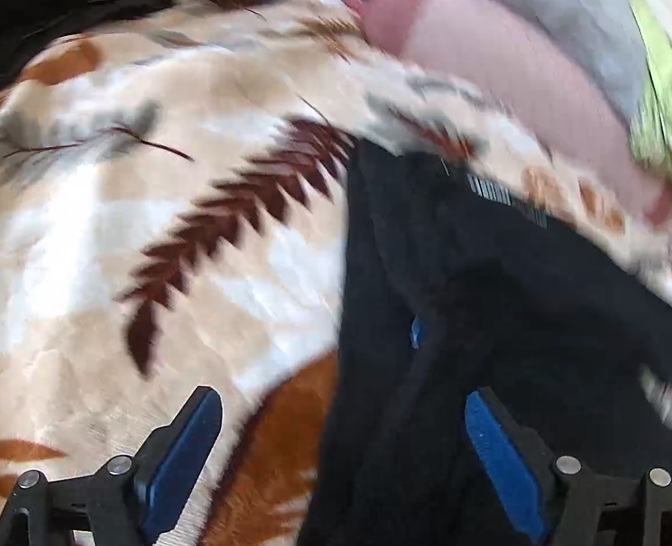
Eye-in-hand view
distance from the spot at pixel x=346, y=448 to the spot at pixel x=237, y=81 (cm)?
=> 22.1 centimeters.
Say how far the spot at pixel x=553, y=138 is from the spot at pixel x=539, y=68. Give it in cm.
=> 14.1 centimeters.
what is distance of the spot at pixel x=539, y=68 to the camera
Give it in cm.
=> 48.3 centimeters.
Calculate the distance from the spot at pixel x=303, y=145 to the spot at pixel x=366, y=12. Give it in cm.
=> 48.0 centimeters.
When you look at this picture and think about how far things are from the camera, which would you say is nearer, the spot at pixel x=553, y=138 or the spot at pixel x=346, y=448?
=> The spot at pixel x=346, y=448.
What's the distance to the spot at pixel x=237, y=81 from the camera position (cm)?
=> 20.5 centimeters.
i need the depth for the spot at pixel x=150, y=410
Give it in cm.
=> 9.3 centimeters.
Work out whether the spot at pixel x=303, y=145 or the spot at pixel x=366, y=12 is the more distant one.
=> The spot at pixel x=366, y=12.
